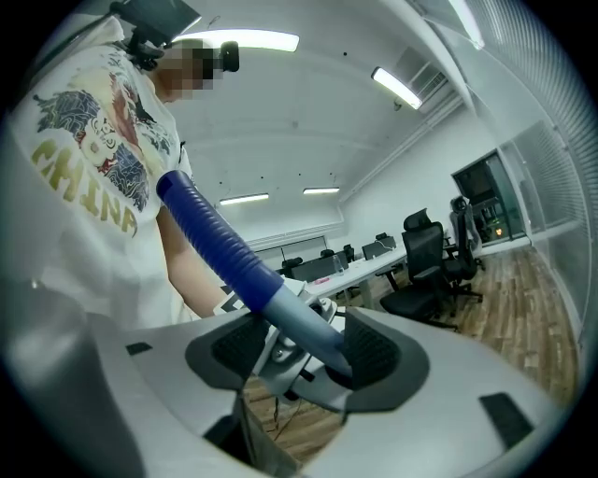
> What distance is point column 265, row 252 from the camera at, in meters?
4.767 m
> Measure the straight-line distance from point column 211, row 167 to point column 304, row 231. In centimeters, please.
341.6 cm
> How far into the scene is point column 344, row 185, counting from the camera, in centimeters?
509.7 cm
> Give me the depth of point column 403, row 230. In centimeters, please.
350.2 cm
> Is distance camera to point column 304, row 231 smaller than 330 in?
yes
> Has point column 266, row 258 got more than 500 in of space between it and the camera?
no
